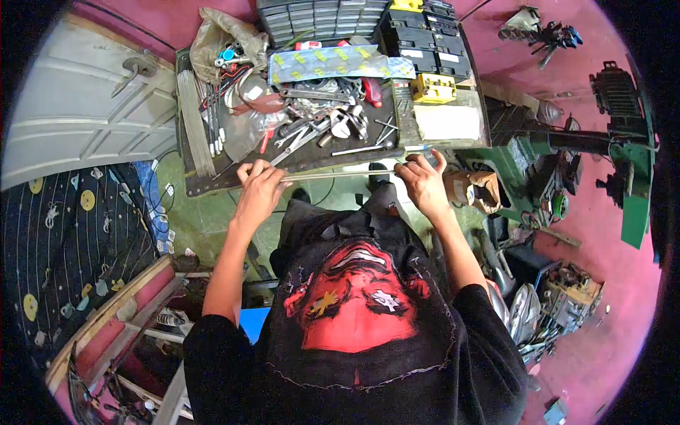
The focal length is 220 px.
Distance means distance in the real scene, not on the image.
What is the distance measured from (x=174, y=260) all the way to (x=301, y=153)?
4.780 feet

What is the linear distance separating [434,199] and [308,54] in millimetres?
467

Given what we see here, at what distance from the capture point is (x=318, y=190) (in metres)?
1.340

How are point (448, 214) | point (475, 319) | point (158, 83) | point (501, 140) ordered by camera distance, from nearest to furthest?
point (475, 319) → point (448, 214) → point (158, 83) → point (501, 140)

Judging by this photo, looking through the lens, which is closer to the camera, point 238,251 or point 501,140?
point 238,251

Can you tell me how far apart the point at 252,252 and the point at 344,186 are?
0.752 m

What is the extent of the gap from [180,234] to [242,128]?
1288 mm

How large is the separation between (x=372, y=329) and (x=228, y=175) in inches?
20.87

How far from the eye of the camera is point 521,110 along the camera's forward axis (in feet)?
2.640

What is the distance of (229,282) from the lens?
1.227 ft

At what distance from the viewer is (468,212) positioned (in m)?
1.427

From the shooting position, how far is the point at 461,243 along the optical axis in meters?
0.384

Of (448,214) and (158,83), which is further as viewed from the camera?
(158,83)

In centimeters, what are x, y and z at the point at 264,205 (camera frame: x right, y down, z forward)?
(-13.2, -1.6, 40.2)

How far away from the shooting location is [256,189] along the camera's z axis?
39.6 cm

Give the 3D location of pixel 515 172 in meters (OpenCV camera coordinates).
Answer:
(0.989, -0.223, 0.868)

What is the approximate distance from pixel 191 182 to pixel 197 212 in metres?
0.947

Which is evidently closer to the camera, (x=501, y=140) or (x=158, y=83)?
(x=158, y=83)

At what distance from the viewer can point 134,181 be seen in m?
1.118

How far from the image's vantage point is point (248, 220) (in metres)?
0.403

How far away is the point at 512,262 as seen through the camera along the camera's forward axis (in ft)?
4.633

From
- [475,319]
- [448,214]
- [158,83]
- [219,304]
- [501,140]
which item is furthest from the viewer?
[501,140]

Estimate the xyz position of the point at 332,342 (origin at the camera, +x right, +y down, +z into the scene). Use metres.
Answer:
(-0.001, 0.141, 0.210)
